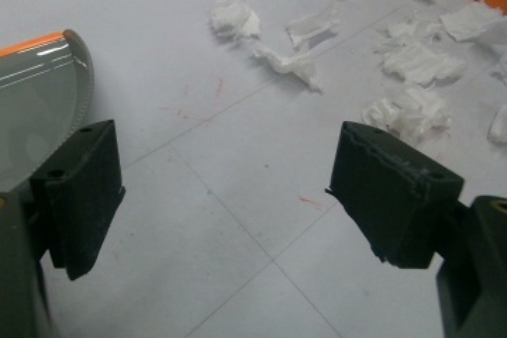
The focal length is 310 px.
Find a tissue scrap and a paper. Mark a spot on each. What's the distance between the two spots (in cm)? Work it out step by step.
Tissue scrap: at (235, 21), depth ≈ 26.0 cm
Paper: at (299, 65), depth ≈ 23.1 cm
Offset in the image plane ≈ 6.5 cm
Depth offset = 26.0 - 23.1 = 2.9 cm
Distance = √(offset in the image plane² + depth offset²) = √(6.5² + 2.9²) = 7.1 cm
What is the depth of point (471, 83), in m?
0.23
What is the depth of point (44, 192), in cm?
7.2
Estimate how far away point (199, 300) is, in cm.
14.5
